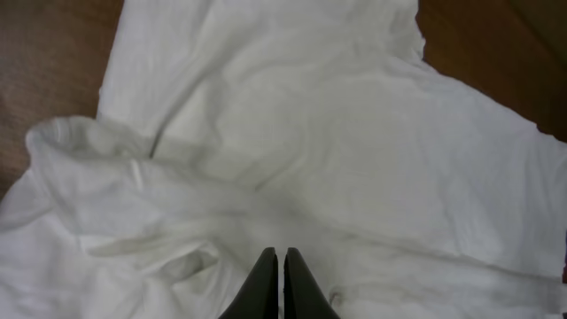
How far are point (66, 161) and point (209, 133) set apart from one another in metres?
0.083

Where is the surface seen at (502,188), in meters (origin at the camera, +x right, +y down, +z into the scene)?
(0.291, 0.037, 0.378)

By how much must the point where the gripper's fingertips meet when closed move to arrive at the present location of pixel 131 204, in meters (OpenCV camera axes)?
(-0.090, -0.008, 0.075)

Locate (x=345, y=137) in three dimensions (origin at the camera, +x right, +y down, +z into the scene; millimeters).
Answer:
(55, -20, 257)

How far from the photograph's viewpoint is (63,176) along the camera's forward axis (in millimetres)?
155

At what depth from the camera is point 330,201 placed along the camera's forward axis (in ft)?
0.815

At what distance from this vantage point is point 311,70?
24.2 centimetres

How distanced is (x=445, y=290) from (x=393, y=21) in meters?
0.295

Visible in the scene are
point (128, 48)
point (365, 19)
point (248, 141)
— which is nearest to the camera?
point (128, 48)

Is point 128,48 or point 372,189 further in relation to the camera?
point 372,189

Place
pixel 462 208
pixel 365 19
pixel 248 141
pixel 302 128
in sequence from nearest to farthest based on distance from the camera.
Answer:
pixel 248 141 → pixel 302 128 → pixel 365 19 → pixel 462 208

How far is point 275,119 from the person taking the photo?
226 mm

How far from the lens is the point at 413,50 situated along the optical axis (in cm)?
30.1

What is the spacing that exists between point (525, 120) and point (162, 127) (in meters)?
0.484

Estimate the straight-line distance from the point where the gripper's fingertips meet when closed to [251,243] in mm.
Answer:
122

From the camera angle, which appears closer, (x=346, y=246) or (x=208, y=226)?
(x=208, y=226)

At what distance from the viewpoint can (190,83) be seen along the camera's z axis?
196mm

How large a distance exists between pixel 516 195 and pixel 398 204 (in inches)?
9.29

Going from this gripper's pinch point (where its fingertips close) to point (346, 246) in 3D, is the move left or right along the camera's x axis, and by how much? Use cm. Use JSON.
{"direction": "right", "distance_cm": 5.7}

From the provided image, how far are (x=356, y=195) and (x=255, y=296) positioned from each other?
21.2cm

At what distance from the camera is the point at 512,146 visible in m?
0.392

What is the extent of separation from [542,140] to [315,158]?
415 mm

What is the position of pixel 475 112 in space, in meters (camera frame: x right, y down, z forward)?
(0.237, -0.059, 0.352)

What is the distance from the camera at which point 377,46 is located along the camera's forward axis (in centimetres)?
27.8

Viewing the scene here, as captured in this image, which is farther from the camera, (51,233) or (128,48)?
(128,48)

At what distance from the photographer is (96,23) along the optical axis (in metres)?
0.172

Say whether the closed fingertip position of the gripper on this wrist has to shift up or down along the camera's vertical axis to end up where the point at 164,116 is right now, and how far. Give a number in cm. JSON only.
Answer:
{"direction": "up", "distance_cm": 6.2}
